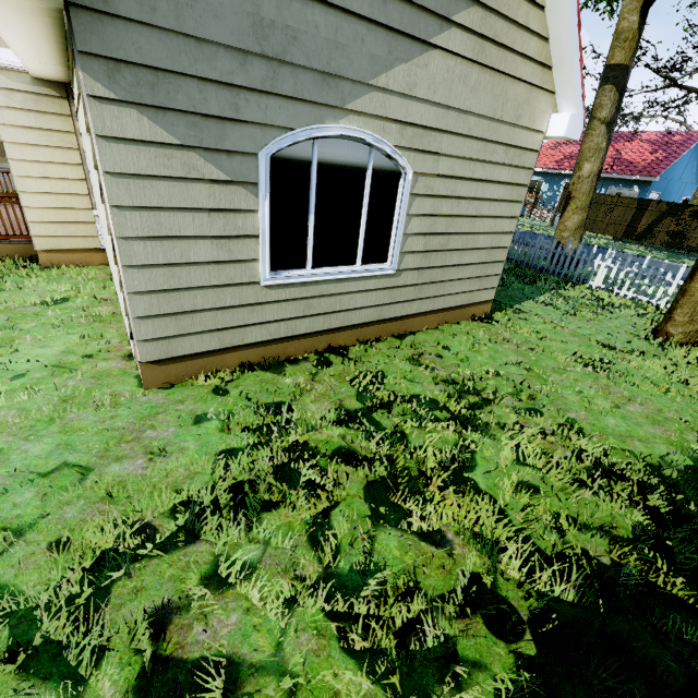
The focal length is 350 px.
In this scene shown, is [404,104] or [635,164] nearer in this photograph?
[404,104]

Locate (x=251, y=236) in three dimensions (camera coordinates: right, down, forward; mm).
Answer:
(-1017, -1176, 3637)

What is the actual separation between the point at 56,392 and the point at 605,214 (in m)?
28.8

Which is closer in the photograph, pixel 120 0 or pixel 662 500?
pixel 120 0

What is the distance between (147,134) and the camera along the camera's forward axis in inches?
110

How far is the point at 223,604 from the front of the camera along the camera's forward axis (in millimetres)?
2057

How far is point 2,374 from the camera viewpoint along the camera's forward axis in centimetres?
368

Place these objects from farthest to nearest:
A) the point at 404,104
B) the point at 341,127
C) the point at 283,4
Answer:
the point at 404,104 → the point at 341,127 → the point at 283,4

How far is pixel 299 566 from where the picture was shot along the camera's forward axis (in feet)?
7.53

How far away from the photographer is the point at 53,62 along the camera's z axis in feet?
13.7

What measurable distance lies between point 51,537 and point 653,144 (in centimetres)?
3763

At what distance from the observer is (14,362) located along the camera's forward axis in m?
3.94

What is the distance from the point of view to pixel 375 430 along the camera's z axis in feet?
11.6

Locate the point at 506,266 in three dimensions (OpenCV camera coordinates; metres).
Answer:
(4.91, -2.56, 10.87)

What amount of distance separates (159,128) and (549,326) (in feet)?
22.2

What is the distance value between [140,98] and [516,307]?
23.7 ft

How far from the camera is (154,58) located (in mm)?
2635

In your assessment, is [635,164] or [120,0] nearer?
[120,0]

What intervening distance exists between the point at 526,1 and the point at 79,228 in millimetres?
7988

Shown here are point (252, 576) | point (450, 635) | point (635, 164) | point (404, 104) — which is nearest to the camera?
point (450, 635)

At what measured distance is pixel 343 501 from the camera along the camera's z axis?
9.10 feet

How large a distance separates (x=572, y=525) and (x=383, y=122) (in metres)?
4.30

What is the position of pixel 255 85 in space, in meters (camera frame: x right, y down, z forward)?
(-0.82, -2.31, 3.07)
